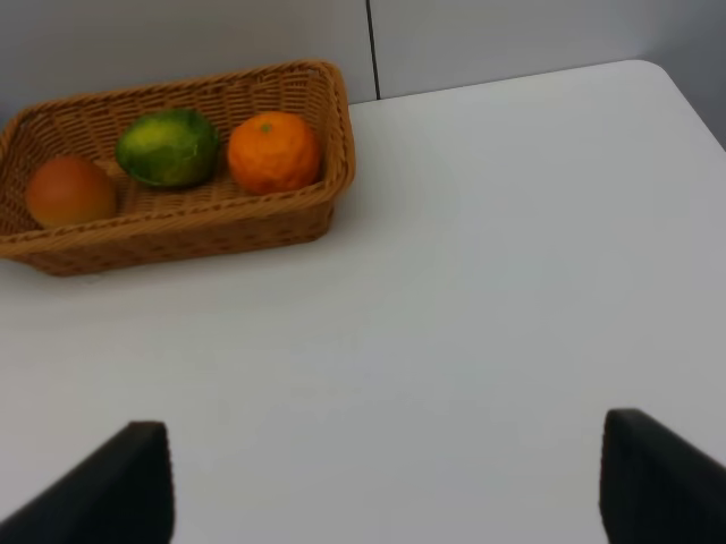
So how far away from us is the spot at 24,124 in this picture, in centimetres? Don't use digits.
sixty-two centimetres

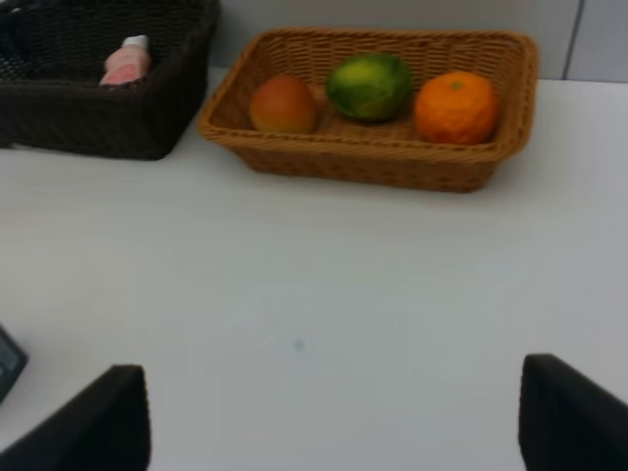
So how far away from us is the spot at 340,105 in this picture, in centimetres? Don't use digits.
fifty-nine centimetres

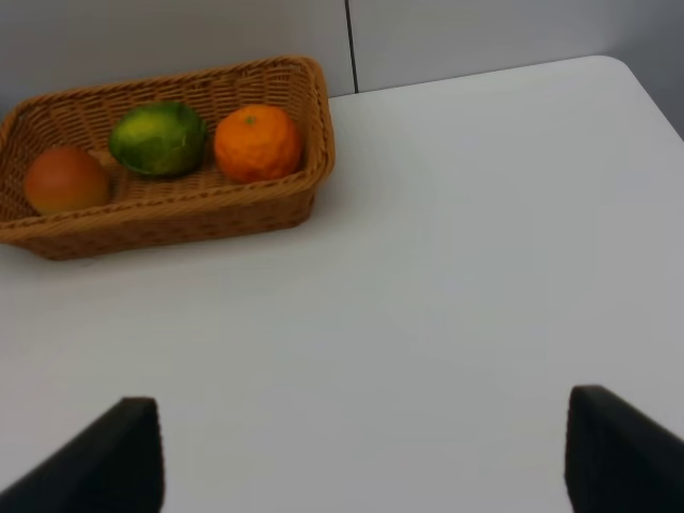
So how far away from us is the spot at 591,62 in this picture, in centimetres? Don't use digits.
sixty-eight centimetres

